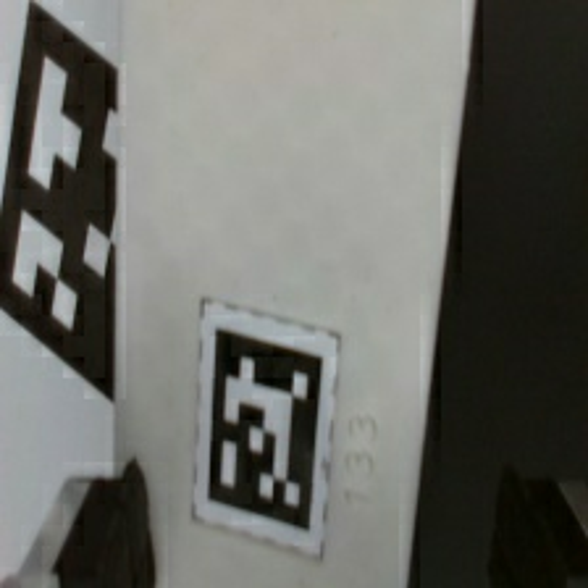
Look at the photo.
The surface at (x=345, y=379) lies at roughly 7.5 cm from the camera.
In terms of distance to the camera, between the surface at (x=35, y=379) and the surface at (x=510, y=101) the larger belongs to the surface at (x=35, y=379).
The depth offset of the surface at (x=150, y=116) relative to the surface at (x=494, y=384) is -2.9 cm.
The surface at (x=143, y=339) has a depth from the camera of 7.9 cm.
